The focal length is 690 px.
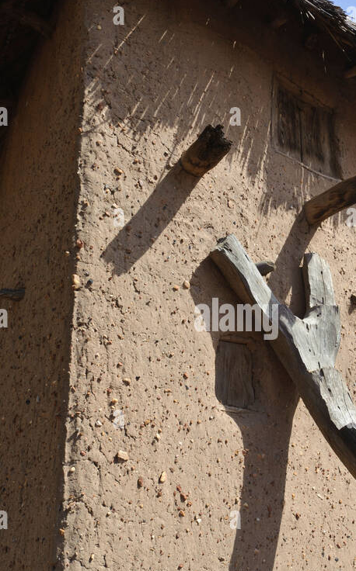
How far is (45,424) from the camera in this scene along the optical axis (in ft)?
10.6

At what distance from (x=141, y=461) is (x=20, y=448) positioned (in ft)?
2.19

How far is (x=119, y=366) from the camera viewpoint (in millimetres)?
3267

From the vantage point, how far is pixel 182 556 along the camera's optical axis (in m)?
3.12

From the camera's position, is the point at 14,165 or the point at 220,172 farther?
the point at 14,165

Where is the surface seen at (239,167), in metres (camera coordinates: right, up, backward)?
(0.37, 0.70, -4.19)

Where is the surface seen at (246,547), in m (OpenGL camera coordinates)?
(0.34, -1.31, -3.33)

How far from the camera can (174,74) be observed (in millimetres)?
4109

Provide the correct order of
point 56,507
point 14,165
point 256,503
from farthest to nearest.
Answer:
1. point 14,165
2. point 256,503
3. point 56,507

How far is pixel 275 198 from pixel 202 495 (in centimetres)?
194

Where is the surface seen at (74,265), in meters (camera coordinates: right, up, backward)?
(-0.49, 0.09, -3.37)

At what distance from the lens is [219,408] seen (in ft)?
11.6

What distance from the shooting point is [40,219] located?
3997 mm

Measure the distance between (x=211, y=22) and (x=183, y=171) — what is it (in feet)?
3.75

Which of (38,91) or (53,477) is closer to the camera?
(53,477)

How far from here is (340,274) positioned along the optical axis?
447 cm

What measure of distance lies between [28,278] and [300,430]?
1.75 metres

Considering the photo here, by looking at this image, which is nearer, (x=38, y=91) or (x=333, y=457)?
(x=333, y=457)

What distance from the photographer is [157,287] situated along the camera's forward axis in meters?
3.54

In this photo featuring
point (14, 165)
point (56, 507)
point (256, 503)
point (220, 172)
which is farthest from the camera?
point (14, 165)

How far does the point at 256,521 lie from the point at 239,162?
2.11m

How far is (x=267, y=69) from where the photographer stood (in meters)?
4.64

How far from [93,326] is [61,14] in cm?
214
